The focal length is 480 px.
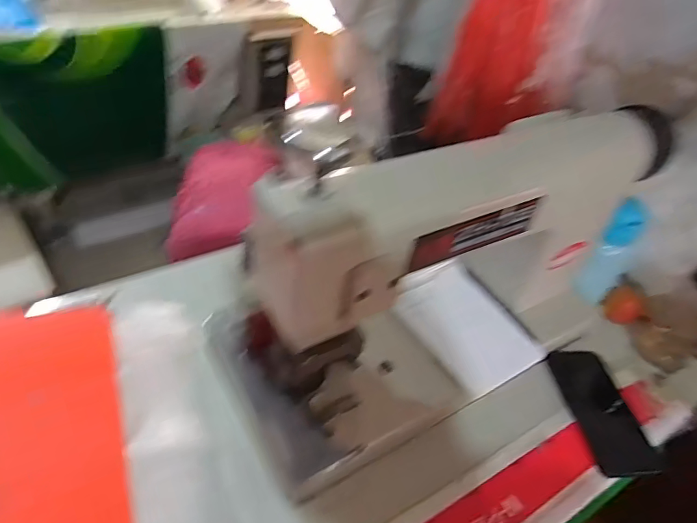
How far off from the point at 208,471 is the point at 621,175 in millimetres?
605

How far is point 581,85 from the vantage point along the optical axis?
3.359 ft

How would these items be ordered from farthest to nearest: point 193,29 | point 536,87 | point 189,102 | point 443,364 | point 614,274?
point 189,102
point 193,29
point 536,87
point 614,274
point 443,364

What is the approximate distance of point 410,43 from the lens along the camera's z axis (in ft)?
4.55

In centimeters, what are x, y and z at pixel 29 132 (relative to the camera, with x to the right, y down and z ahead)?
(-94.1, -38.1, 137.0)

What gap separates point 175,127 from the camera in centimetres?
161.8

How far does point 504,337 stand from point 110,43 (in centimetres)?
130.9

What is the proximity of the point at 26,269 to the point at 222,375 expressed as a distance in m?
0.94

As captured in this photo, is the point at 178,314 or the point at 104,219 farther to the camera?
the point at 104,219

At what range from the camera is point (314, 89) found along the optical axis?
1897 mm

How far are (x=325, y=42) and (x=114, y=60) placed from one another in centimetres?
72.7

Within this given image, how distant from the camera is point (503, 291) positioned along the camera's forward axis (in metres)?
0.64

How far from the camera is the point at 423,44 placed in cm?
134.7

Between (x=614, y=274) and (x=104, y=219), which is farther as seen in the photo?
(x=104, y=219)

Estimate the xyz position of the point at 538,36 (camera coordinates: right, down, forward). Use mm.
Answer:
(378, -448, 971)

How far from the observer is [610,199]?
65.5 centimetres

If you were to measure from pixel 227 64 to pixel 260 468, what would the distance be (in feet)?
4.61

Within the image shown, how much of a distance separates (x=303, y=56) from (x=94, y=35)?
0.79m

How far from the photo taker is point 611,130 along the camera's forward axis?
0.60m

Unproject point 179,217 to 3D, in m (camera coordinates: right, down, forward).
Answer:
(-0.383, -0.100, 1.064)

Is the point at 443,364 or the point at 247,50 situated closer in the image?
the point at 443,364

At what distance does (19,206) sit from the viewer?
5.069 ft

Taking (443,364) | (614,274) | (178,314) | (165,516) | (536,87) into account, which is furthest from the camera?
(536,87)
